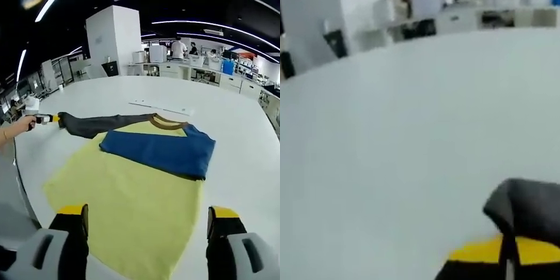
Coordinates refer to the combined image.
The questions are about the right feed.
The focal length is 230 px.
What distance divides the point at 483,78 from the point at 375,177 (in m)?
0.27

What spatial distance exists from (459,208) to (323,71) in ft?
3.26

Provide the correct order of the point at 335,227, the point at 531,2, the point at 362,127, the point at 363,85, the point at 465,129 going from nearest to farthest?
the point at 335,227 → the point at 465,129 → the point at 362,127 → the point at 363,85 → the point at 531,2

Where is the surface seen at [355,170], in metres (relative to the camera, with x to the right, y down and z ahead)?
(-0.084, 0.036, 0.278)

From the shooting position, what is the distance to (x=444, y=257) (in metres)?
0.15

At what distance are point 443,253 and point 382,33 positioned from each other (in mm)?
2918

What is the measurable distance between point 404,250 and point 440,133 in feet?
0.52

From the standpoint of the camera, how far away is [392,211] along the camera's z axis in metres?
0.21

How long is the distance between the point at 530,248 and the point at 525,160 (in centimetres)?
13.8

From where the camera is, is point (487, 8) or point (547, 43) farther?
point (487, 8)

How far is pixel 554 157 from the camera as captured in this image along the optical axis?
0.645ft

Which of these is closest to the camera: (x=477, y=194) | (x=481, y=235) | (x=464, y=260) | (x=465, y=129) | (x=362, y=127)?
(x=464, y=260)

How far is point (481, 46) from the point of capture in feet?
1.95

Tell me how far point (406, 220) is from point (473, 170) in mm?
82

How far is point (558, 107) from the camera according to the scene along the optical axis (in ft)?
0.87

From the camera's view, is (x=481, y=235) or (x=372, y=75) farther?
(x=372, y=75)

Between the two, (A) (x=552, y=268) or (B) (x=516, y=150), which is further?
(B) (x=516, y=150)

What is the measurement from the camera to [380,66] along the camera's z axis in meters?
0.66

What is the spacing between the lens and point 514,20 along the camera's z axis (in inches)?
145.92

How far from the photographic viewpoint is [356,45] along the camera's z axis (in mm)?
2274

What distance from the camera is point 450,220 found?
0.18 meters

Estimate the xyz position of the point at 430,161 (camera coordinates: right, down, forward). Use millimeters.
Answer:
(11, 24, 249)

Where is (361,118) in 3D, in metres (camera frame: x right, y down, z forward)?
(-0.106, -0.037, 0.397)
